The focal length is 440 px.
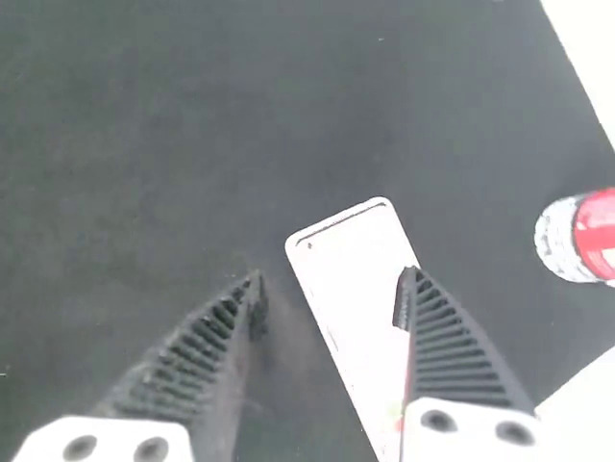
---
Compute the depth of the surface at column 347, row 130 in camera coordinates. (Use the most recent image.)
Roughly 0.279 metres from the viewpoint.
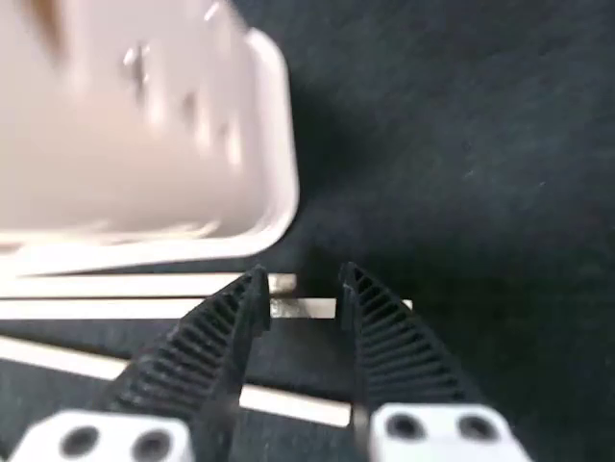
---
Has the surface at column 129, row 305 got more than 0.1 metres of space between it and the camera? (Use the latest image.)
Yes.
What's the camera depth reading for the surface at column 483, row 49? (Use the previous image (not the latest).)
Depth: 0.312 metres.
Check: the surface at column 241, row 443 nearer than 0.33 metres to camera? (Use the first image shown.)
Yes.
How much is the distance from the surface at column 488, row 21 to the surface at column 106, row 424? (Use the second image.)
Somewhere around 0.136 metres.
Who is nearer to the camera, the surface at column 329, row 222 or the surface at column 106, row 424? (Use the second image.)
The surface at column 106, row 424 sits closer.
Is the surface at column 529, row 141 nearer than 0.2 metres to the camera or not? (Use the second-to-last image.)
No.
